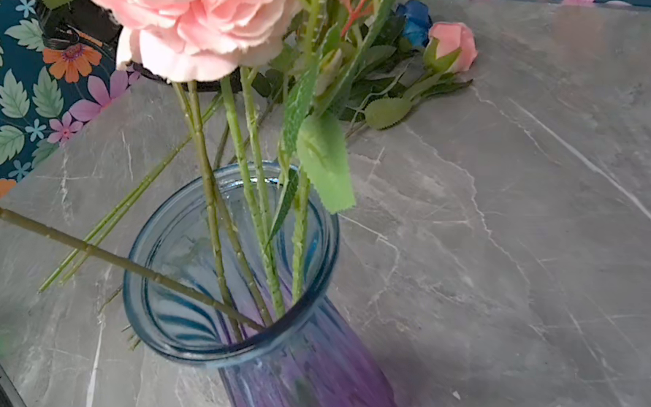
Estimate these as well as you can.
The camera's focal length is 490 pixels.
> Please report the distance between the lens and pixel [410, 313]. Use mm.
422 mm
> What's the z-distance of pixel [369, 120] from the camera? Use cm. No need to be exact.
57 cm
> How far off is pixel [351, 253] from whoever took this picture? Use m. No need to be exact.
0.47 m
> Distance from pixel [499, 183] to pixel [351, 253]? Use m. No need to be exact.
0.15 m
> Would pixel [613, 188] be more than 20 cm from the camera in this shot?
Yep
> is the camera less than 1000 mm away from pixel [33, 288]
Yep
